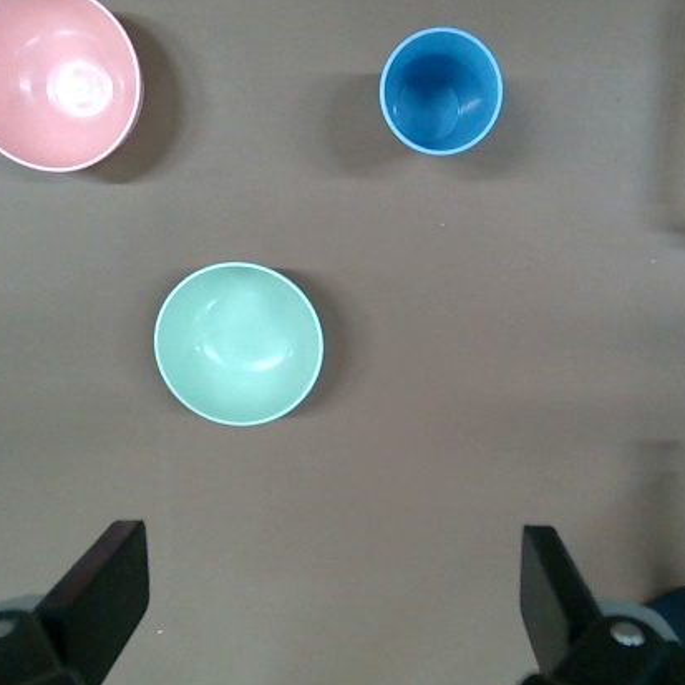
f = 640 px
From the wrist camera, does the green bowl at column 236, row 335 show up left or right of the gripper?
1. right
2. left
2
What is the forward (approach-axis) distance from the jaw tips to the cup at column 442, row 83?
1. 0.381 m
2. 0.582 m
1
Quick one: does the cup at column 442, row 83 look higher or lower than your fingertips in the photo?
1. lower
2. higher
2
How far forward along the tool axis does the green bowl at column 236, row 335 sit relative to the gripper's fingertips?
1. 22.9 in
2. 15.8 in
2
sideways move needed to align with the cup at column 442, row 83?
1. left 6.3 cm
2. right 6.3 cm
2
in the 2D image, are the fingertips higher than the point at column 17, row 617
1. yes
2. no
1
